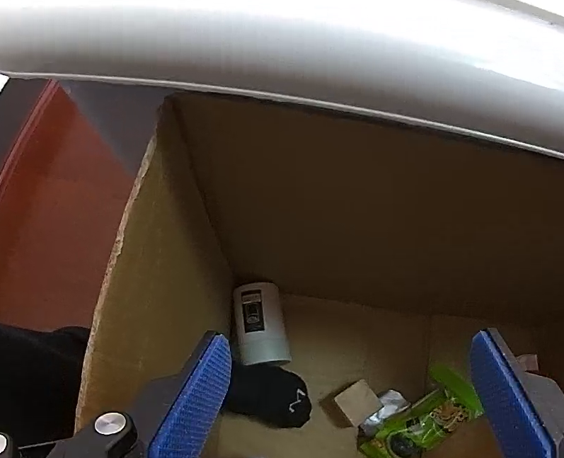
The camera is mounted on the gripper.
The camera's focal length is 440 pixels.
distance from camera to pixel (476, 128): 14 cm.
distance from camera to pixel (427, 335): 43 cm.
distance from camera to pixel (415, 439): 35 cm.
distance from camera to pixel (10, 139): 54 cm.
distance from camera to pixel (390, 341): 43 cm.
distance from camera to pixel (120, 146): 25 cm.
